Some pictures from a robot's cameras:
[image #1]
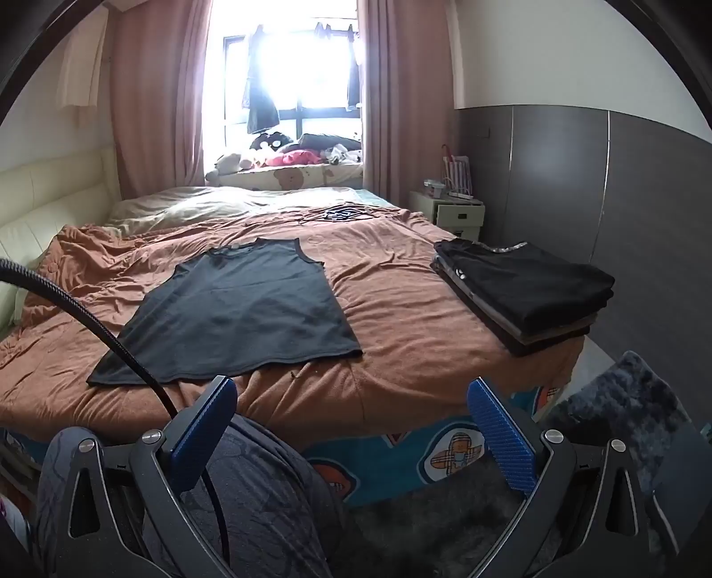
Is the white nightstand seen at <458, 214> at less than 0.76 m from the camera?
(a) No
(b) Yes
(a) No
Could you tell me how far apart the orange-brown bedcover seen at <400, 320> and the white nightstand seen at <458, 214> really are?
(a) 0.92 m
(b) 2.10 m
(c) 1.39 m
(c) 1.39 m
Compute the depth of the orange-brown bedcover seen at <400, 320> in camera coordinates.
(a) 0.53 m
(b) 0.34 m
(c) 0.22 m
(a) 0.53 m
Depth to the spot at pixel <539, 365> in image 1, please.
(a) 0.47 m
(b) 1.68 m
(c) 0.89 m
(a) 0.47 m
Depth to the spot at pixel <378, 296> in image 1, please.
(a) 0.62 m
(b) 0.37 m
(a) 0.62 m
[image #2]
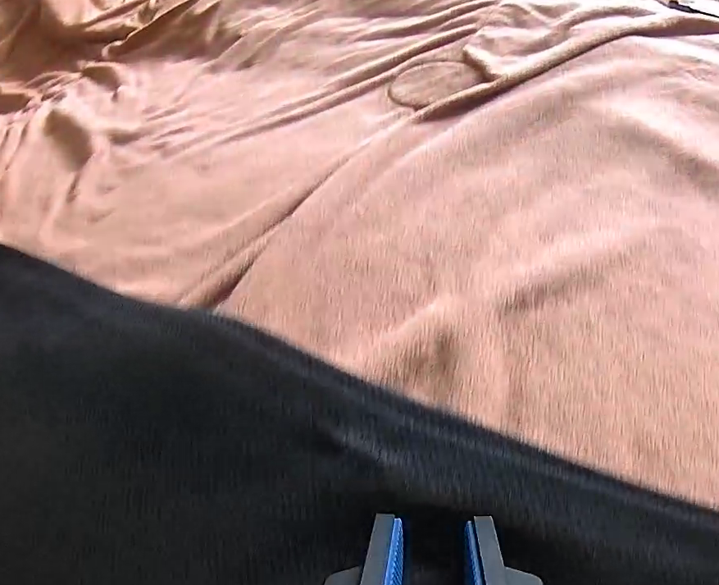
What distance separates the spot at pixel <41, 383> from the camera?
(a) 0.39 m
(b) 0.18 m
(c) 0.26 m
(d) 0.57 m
(b) 0.18 m
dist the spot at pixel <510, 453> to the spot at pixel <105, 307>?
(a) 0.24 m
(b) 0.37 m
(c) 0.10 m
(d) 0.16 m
(d) 0.16 m
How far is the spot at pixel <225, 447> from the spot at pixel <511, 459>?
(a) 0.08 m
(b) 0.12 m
(a) 0.08 m
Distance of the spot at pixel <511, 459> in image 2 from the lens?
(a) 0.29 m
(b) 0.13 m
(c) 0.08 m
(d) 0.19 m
(b) 0.13 m
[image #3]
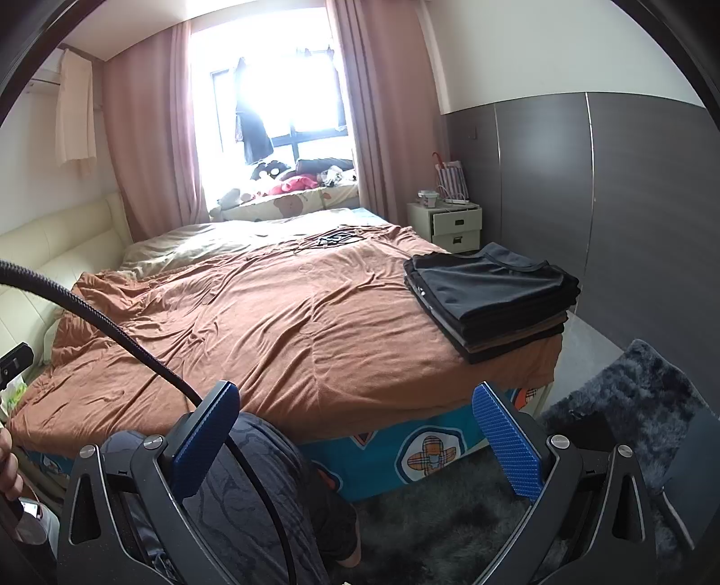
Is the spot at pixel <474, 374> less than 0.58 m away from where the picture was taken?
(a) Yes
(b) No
(a) Yes
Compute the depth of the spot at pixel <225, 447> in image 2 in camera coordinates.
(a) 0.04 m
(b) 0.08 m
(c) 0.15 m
(c) 0.15 m
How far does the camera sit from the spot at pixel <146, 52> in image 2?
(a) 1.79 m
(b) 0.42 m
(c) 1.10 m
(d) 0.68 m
(b) 0.42 m
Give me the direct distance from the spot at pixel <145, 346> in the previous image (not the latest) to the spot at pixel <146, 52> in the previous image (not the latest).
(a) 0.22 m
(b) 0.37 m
(b) 0.37 m
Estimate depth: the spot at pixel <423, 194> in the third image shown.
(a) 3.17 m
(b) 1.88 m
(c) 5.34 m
(b) 1.88 m
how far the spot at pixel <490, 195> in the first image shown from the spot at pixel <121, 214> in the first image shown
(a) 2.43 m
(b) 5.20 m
(a) 2.43 m
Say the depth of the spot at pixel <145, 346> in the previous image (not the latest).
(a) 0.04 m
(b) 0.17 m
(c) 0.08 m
(b) 0.17 m
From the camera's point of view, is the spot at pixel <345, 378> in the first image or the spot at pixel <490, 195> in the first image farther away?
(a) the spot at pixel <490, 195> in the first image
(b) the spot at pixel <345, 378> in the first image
(a) the spot at pixel <490, 195> in the first image
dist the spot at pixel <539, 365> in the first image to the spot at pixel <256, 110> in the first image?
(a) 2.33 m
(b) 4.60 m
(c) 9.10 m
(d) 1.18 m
(a) 2.33 m
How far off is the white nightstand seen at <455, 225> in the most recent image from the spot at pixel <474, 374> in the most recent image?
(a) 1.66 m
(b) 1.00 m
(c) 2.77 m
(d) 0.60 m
(a) 1.66 m
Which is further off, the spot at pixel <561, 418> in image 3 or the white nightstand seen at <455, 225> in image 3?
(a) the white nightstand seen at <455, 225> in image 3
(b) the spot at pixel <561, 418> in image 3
(a) the white nightstand seen at <455, 225> in image 3
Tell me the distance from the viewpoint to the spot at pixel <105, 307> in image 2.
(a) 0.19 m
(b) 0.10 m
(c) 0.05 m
(a) 0.19 m
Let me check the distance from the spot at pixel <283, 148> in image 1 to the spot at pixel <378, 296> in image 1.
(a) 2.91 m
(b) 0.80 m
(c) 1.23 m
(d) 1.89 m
(d) 1.89 m
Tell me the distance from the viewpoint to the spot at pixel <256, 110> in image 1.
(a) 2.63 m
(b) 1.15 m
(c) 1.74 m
(c) 1.74 m
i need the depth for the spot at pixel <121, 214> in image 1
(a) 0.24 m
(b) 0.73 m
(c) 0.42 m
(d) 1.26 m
(d) 1.26 m
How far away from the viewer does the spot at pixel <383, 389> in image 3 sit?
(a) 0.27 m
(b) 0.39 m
(b) 0.39 m
